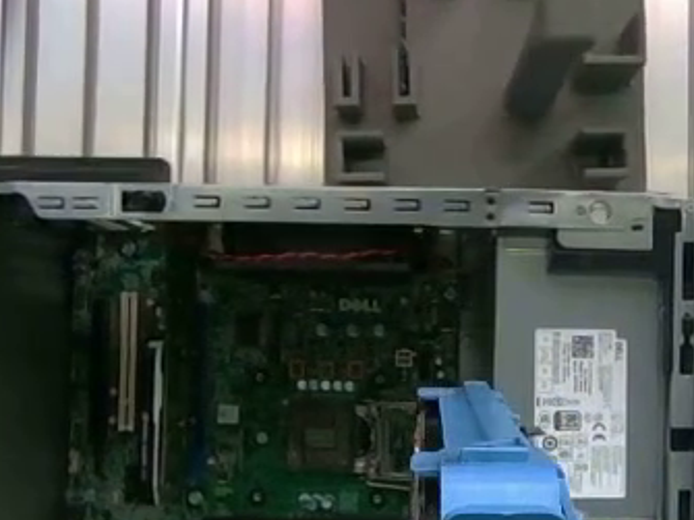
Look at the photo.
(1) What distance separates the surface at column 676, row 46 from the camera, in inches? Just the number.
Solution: 21.2
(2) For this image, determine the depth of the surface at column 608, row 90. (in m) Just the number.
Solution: 0.531
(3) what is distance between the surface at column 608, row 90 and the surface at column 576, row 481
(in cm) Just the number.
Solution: 27.9
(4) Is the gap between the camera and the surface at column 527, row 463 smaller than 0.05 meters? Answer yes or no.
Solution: No
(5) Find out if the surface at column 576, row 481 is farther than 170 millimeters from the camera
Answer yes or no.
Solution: Yes
